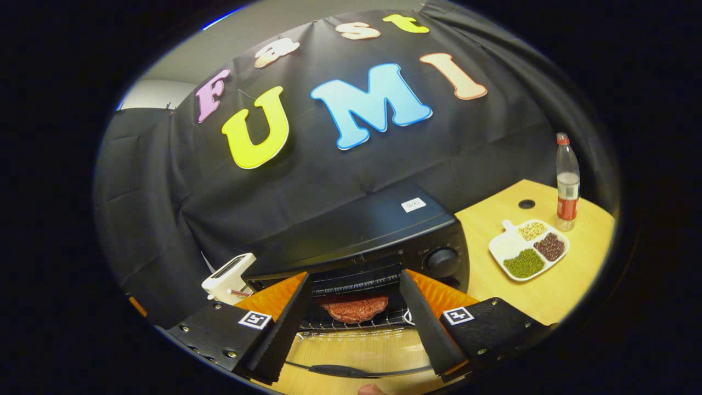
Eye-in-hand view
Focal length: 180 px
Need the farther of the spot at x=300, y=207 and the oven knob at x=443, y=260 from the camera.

The more distant is the spot at x=300, y=207.

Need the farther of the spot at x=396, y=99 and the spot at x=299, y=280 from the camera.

The more distant is the spot at x=396, y=99.

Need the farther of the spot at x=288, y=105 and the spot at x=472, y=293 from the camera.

The more distant is the spot at x=288, y=105.

